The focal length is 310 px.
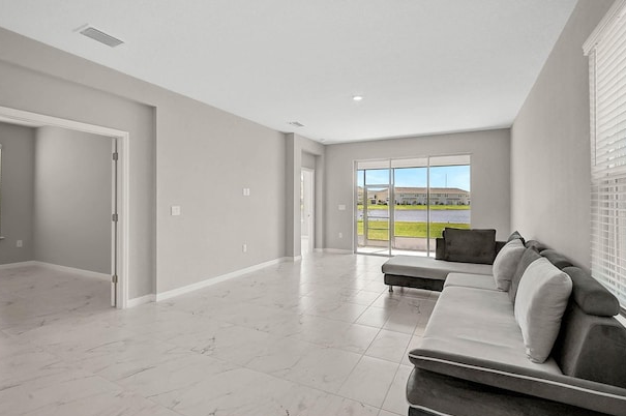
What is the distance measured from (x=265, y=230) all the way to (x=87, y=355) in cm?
397

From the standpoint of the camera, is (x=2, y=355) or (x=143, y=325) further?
(x=143, y=325)

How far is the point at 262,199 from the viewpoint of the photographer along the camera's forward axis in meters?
6.44

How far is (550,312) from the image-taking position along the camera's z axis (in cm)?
170

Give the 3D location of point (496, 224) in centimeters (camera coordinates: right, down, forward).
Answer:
(394, 34, 667)

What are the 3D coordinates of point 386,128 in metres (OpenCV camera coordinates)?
(1.55, -1.67, 6.55)

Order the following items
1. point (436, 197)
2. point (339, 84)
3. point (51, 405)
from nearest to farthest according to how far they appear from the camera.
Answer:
1. point (51, 405)
2. point (339, 84)
3. point (436, 197)

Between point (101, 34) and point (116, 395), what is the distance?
10.0 feet

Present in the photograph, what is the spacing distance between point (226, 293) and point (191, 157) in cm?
211

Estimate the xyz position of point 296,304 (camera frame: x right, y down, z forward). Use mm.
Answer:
(-218, 1275, 4138)

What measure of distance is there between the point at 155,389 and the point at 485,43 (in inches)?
162

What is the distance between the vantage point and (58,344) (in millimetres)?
3011

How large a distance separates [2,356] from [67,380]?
3.04ft

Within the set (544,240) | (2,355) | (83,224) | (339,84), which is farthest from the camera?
(83,224)

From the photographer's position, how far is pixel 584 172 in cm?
224

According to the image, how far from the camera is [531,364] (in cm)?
166

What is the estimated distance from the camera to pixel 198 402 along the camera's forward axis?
84.0 inches

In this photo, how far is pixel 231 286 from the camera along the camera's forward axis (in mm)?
5053

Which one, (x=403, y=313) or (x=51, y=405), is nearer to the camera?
(x=51, y=405)

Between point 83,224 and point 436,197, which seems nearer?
point 83,224

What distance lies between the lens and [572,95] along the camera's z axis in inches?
96.9

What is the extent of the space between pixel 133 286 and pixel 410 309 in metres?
3.58

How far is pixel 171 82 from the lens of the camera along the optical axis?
4082 mm
